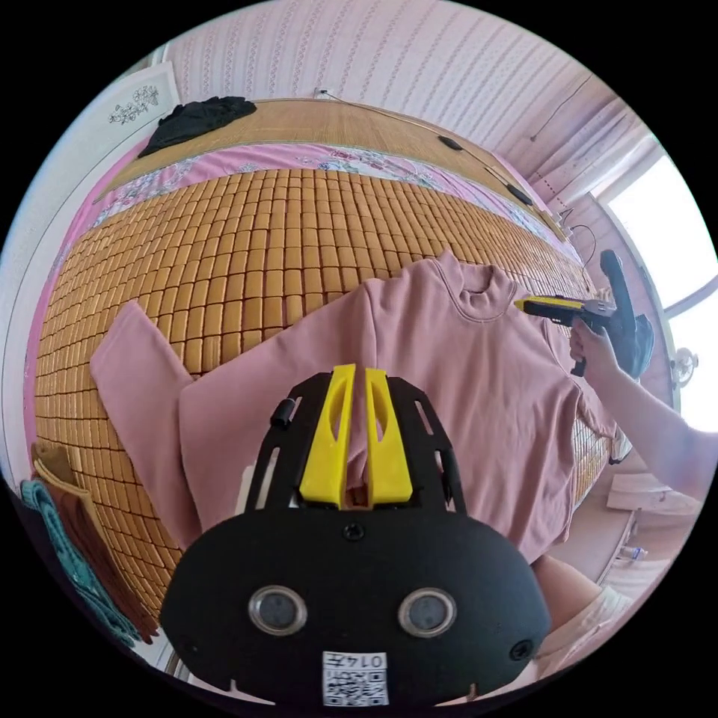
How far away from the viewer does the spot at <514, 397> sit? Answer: Approximately 10.8 inches.
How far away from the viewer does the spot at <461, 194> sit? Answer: Approximately 16.3 inches.
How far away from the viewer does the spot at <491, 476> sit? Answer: Approximately 9.3 inches.
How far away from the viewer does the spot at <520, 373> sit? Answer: Approximately 11.2 inches.
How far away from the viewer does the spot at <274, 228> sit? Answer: Approximately 9.5 inches.
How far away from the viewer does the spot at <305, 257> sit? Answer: Approximately 9.5 inches.
